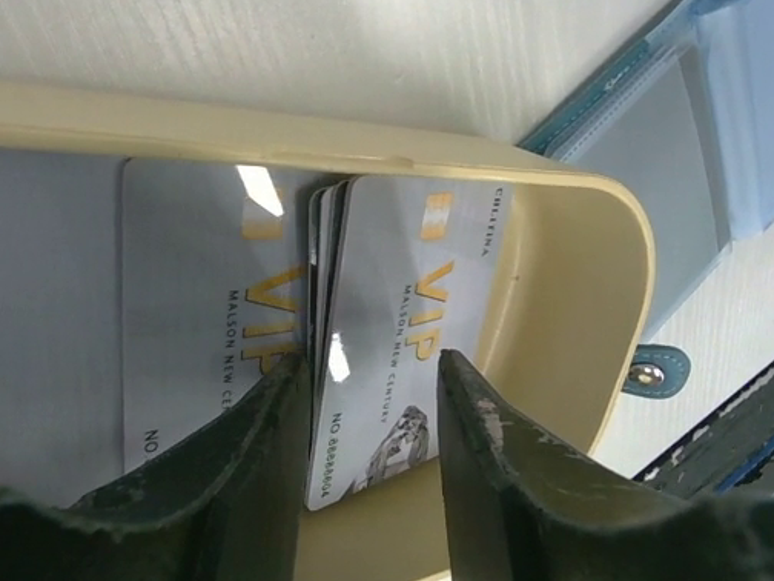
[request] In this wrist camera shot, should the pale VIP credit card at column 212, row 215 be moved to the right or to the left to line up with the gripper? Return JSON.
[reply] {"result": "right"}
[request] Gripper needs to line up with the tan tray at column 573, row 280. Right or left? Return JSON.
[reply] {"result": "right"}
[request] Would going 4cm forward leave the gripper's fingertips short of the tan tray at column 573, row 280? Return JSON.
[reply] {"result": false}
